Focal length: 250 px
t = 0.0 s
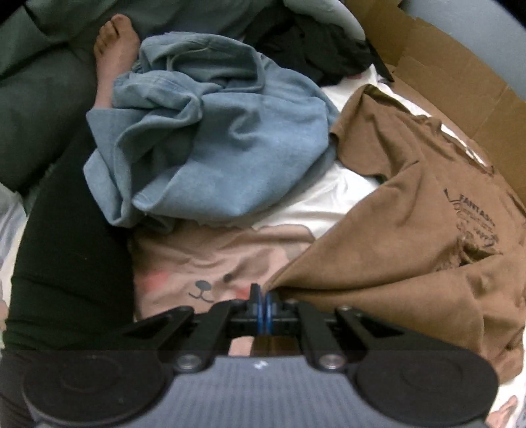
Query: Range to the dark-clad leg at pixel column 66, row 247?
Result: Around 16 cm.
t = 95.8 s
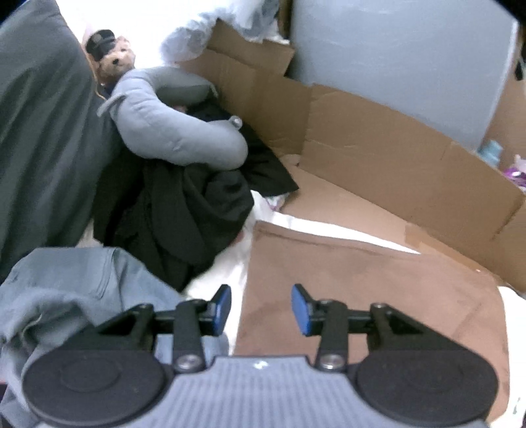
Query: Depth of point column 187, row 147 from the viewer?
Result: Around 32 cm.
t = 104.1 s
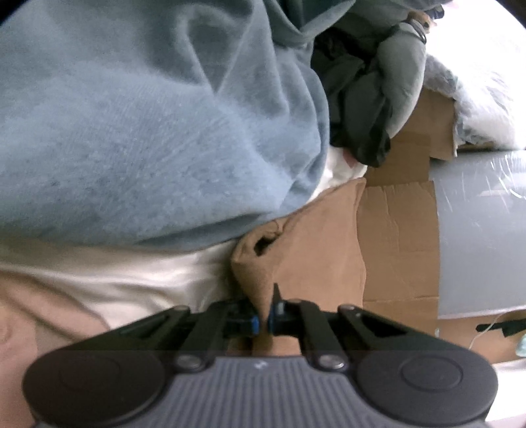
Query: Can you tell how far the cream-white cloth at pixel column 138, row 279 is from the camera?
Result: Around 9 cm.
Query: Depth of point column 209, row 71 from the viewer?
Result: Around 9 cm.
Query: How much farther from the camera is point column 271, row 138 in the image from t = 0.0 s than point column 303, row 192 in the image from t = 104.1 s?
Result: 7 cm.
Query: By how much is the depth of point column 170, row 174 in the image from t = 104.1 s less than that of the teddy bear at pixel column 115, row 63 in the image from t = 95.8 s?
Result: 24 cm.
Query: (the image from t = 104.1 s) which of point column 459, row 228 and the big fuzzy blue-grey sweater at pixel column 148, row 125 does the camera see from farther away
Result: Point column 459, row 228.
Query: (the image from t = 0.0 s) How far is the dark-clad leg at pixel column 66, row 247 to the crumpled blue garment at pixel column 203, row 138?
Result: Around 19 cm.
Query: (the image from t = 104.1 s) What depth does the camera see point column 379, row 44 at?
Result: Around 27 cm.
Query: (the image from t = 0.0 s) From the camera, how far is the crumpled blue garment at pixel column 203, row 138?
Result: Around 26 cm.
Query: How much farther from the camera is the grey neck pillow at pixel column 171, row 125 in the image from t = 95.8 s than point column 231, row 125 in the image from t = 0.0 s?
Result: 4 cm.
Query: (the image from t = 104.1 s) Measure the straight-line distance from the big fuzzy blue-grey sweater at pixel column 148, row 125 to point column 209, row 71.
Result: Around 5 cm.
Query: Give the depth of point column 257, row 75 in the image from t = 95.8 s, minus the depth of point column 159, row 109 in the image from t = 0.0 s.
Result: 19 cm.
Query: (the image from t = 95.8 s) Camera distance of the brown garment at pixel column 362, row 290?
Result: Around 34 cm.
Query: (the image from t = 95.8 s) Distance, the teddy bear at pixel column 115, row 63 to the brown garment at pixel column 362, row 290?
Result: Around 58 cm.
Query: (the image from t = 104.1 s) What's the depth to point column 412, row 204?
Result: Around 50 cm.
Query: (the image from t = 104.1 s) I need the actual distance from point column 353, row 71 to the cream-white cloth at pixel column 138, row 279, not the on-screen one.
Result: Around 32 cm.
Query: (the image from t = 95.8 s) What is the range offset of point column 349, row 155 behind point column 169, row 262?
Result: Around 15 cm.
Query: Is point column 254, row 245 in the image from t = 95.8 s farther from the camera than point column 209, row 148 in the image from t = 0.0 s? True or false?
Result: True.
